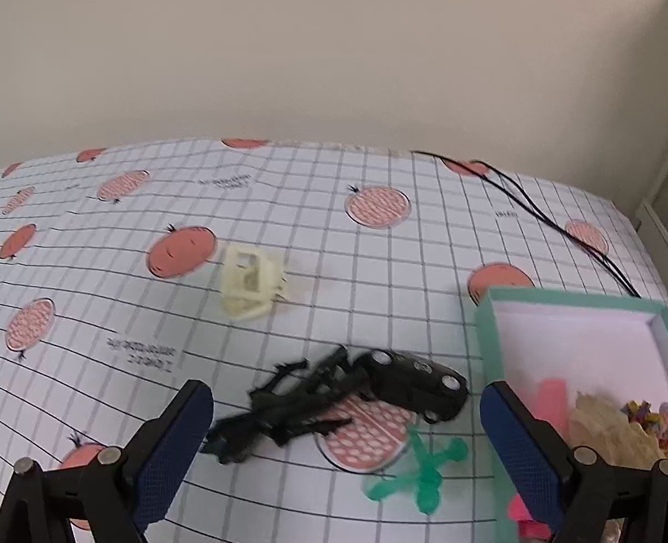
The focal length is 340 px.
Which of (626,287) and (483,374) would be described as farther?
(626,287)

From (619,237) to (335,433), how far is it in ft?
1.376

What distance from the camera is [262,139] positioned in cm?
46.1

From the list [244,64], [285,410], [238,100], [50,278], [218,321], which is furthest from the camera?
[238,100]

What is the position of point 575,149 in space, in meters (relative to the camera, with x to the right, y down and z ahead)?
(0.350, -0.185, 0.386)

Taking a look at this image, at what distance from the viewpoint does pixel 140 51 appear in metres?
0.365

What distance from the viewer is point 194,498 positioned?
0.156m

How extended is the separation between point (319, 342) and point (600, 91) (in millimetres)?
484

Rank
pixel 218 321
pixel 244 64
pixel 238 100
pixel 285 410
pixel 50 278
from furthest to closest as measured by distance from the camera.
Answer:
1. pixel 238 100
2. pixel 244 64
3. pixel 50 278
4. pixel 218 321
5. pixel 285 410

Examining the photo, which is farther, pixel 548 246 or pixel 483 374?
pixel 548 246

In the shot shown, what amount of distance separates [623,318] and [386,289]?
0.770 ft

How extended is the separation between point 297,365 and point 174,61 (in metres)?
0.446

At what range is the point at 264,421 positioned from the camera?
16.5 cm

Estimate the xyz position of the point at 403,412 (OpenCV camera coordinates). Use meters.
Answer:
(0.043, 0.087, 0.198)

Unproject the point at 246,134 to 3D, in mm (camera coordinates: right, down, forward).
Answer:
(-126, -198, 456)

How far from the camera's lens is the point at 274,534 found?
0.146 metres

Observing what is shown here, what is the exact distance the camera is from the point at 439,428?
19.0 centimetres

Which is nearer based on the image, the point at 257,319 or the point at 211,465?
the point at 211,465

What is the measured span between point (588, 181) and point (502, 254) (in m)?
0.295

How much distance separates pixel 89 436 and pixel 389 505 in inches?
7.97

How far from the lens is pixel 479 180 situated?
377 mm

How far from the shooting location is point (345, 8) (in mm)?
320

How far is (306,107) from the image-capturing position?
1.388 ft
